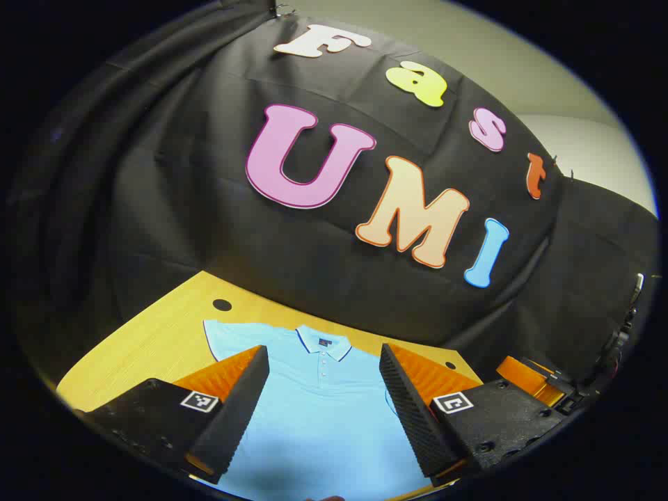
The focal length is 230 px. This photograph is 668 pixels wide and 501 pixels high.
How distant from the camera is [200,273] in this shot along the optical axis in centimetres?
60.5

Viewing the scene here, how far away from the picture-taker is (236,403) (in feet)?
0.24

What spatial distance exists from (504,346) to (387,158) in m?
0.89

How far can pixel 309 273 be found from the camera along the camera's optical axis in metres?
0.64

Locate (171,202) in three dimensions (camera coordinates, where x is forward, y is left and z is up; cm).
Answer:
(52.4, 48.5, 16.6)

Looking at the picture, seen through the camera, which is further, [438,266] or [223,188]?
[438,266]

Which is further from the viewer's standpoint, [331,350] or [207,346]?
[331,350]

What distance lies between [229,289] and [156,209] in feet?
1.22

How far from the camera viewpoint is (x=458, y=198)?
58.9 centimetres

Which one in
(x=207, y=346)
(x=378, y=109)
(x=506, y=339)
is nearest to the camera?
(x=207, y=346)

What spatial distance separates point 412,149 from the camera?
55.2cm

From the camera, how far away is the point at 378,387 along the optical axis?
0.43 m

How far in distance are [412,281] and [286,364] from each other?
0.45m

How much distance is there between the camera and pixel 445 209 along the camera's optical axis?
0.60 metres

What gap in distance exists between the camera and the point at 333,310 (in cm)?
66.8

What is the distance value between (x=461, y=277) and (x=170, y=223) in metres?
0.94

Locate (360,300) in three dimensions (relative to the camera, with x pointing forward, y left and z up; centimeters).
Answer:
(66.3, -8.0, -17.5)
